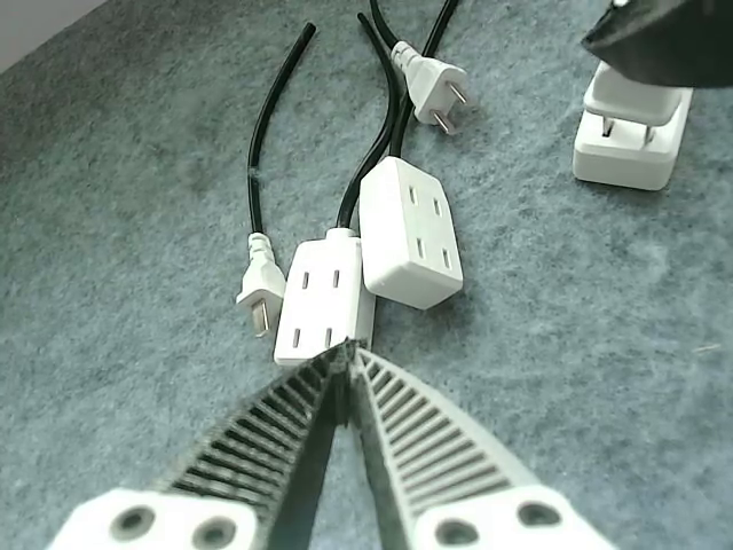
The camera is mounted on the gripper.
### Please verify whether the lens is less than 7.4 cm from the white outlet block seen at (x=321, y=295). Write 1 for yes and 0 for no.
0

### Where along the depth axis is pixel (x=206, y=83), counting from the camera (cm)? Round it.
29 cm

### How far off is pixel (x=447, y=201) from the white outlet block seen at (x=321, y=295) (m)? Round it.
0.06 m

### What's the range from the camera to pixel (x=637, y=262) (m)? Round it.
0.16 m

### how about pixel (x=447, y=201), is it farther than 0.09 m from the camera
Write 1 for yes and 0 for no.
1

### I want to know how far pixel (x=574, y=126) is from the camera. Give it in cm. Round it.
19 cm

